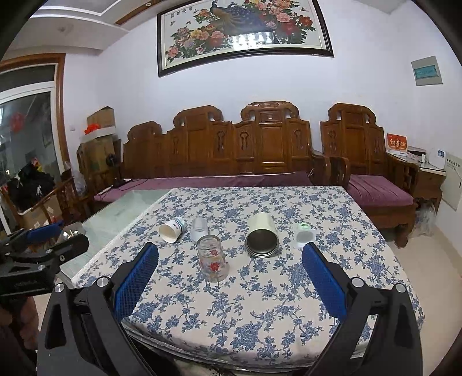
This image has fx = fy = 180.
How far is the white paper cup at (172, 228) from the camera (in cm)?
56.8
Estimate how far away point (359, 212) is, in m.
0.582
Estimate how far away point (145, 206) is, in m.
0.863
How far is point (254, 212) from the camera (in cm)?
69.7
